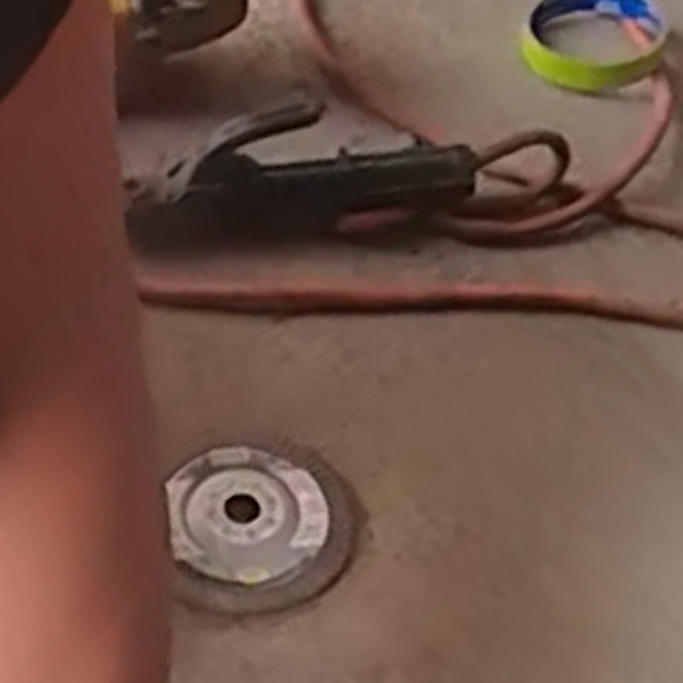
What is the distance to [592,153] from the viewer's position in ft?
2.568

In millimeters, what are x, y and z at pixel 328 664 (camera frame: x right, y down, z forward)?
(-5, 130, 574)

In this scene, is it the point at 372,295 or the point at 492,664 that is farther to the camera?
the point at 372,295

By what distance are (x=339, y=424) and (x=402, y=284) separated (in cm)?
10.1

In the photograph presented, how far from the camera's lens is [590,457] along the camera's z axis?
66.8 cm

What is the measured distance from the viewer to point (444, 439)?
660mm

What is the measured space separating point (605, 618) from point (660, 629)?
0.89 inches

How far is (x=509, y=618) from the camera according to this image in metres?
0.598

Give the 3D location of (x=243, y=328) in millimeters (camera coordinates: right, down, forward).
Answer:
(-47, -6, 677)

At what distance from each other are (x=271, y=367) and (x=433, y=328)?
8.8 cm

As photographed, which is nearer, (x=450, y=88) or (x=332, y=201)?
(x=332, y=201)

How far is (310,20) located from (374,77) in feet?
0.182

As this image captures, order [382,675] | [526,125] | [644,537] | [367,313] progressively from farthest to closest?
[526,125] > [367,313] > [644,537] > [382,675]

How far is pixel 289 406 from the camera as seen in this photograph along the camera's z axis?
655 millimetres

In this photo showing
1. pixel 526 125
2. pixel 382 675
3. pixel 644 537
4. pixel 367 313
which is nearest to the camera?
pixel 382 675

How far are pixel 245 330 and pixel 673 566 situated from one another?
0.724 ft

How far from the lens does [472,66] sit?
2.762 feet

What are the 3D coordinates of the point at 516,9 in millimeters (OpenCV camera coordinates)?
(105, -199, 868)

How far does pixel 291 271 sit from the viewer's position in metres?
0.706

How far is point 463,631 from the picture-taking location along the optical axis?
0.592 m

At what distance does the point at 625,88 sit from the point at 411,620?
0.373 meters

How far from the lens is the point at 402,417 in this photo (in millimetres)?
662
